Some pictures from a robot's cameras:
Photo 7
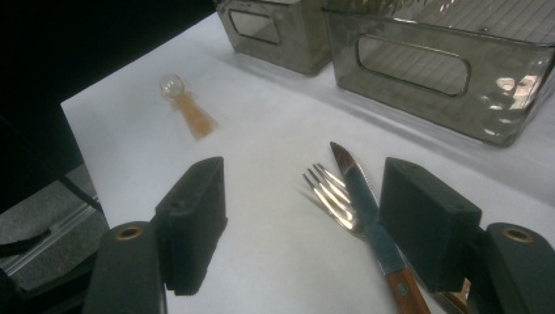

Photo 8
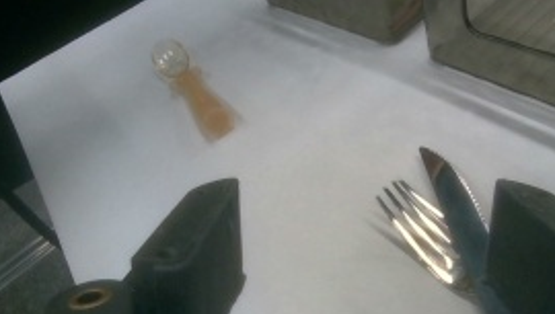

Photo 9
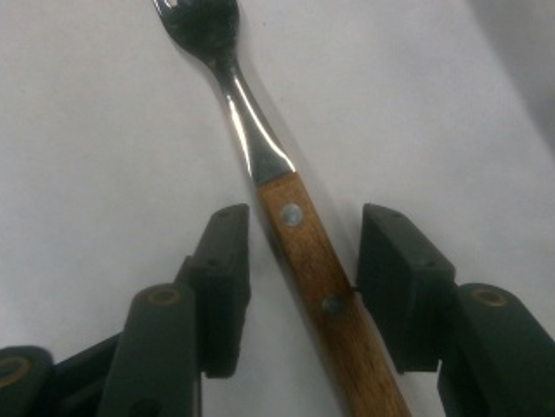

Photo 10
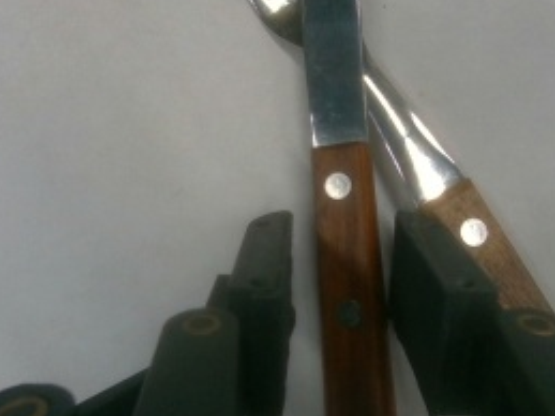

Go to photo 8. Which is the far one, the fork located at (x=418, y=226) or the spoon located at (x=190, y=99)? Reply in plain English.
Probably the spoon.
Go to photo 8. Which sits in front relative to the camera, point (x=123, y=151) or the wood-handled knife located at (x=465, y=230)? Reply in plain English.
The wood-handled knife located at (x=465, y=230) is closest.
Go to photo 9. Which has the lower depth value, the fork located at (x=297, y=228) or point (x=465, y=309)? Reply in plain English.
Going with point (x=465, y=309).
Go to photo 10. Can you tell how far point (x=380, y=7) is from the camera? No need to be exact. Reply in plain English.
5 inches, roughly.
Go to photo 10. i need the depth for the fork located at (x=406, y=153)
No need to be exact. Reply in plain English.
The camera is 4 inches from the fork located at (x=406, y=153).
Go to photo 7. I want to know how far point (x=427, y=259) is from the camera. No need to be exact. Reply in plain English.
Somewhere near 3 inches.
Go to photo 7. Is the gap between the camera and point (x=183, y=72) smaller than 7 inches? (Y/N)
N
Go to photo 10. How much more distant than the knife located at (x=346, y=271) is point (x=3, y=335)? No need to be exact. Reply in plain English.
Looks like 1 inch.
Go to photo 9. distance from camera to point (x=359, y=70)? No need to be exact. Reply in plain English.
The camera is 5 inches from point (x=359, y=70).
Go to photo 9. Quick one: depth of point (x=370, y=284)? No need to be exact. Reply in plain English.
The depth is 4 inches.
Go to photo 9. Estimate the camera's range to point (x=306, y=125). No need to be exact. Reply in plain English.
Estimated at 5 inches.
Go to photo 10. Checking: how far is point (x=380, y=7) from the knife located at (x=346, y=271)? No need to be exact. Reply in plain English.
Around 3 inches, point to point.
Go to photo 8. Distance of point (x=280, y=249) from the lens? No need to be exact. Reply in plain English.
Close to 8 inches.
